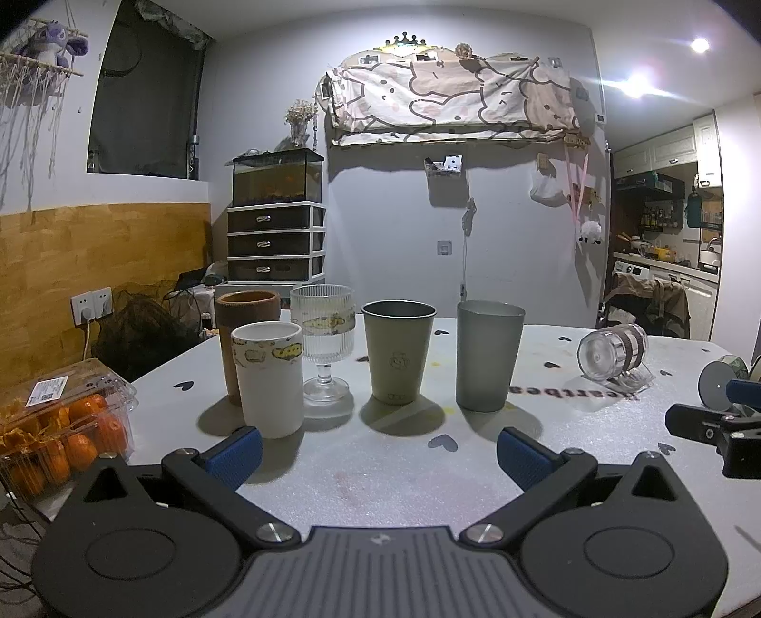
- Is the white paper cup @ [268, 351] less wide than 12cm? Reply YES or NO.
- YES
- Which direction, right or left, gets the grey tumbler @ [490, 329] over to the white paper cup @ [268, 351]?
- left
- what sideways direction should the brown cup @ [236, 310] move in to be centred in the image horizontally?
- right
